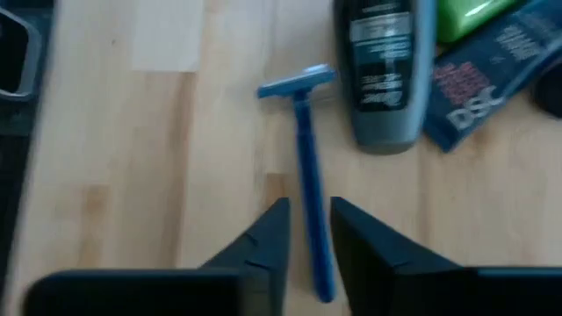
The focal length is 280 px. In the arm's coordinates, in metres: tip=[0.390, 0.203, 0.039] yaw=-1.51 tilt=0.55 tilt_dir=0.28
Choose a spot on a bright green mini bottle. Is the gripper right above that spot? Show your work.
Bright green mini bottle: at (463, 13)
Where the gripper would land: (316, 206)
Error right in the picture ~ 0.073 m
Error up in the picture ~ 0.093 m
Picture right, in the arm's axes = (cos(yaw), sin(yaw)) = (cos(-1.51), sin(-1.51)) = (0.061, -0.998)
Picture up, in the arm's axes = (-sin(yaw), cos(yaw)) = (0.998, 0.061)
Move = error right * picture right + error up * picture up = 0.073 * (0.061, -0.998) + 0.093 * (0.998, 0.061) = (0.097, -0.067) m
Target = tip + move = (0.390, 0.203) + (0.097, -0.067) = (0.487, 0.136) m
Distance to move = sqrt(0.097**2 + (-0.067)**2) = 0.118 m
Lined up (within 0.02 m)? 0.118 >= 0.02, so no
